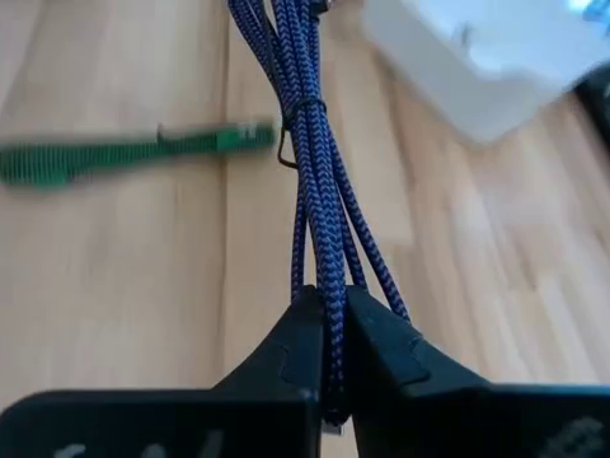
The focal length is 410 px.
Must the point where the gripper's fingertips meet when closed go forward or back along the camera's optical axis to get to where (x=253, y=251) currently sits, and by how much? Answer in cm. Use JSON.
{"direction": "forward", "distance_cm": 14.3}

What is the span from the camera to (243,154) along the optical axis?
28.5cm

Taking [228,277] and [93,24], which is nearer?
[228,277]

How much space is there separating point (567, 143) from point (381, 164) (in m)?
0.23

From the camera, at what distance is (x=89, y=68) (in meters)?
0.28

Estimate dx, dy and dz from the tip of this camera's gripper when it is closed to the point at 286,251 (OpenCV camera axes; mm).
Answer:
(-20, -5, 150)

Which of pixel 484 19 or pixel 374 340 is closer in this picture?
pixel 374 340

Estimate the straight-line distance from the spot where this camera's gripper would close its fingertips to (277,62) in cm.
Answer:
7.6

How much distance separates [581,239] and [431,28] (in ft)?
0.71

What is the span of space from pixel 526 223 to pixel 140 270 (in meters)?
0.30

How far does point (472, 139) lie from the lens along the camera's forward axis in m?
0.37

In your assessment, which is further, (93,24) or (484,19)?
(484,19)

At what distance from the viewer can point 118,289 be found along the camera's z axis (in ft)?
0.71

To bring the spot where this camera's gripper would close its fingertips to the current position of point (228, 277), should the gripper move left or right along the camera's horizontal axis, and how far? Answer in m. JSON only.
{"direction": "left", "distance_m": 0.053}

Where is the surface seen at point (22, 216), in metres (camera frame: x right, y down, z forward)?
(-0.156, -0.007, 0.220)

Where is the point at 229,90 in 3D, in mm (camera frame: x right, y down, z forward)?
(-58, -105, 312)

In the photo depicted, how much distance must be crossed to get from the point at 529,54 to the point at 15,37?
0.45m

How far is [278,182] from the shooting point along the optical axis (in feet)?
0.93

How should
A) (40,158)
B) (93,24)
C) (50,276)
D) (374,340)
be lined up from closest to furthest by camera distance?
(374,340)
(50,276)
(40,158)
(93,24)

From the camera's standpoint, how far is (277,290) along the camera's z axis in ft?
0.80

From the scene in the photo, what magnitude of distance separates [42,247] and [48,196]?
0.107ft

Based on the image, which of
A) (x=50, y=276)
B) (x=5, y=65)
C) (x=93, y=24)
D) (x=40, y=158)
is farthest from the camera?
(x=93, y=24)

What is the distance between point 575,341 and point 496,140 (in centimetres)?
18.5

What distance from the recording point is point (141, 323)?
0.21 meters

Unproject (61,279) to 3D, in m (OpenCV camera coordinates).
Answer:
(-0.128, 0.026, 0.211)

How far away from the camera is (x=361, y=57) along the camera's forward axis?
382 mm

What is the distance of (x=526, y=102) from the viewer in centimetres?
32.4
